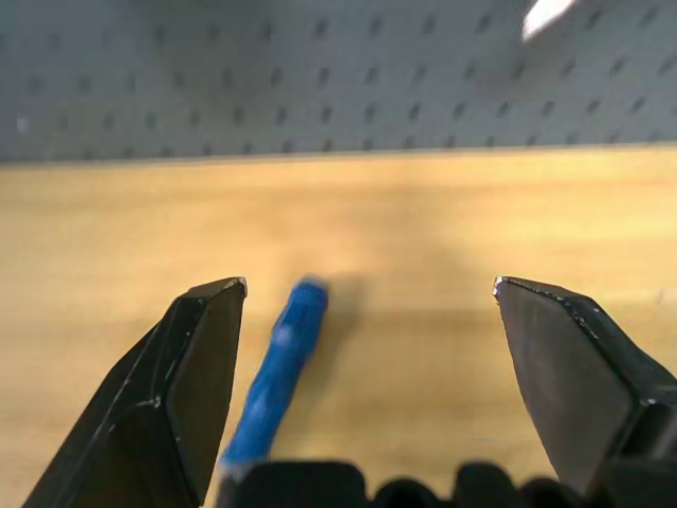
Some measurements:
What distance is the spot at pixel <464, 21> from the camera at (centimeters)? Digits only.
Answer: 18.7
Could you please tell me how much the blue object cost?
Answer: Sorry, the photo can't show that.
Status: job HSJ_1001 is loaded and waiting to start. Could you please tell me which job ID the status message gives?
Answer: The job ID given is HSJ_1001.
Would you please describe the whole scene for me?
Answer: Two dark gripper fingers with worn edges reach in from the lower left and lower right, over a light wooden surface. A slim blue object lies between them, nearer the left finger, and some rounded black shapes run along the bottom edge. Across the top is a grey panel with rows of small dark marks and a bright patch near the upper right.
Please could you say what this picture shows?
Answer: It shows a slim blue object on a light wooden surface between two dark gripper fingers, with a grey patterned panel behind.
Which is nearer in depth, the spot at pixel <514, 97> or the point at pixel <277, 372>?
Answer: point at pixel <277, 372>
Could you figure out which of the spot at pixel <193, 93> and the spot at pixel <303, 428> is farther away?
Answer: spot at pixel <193, 93>
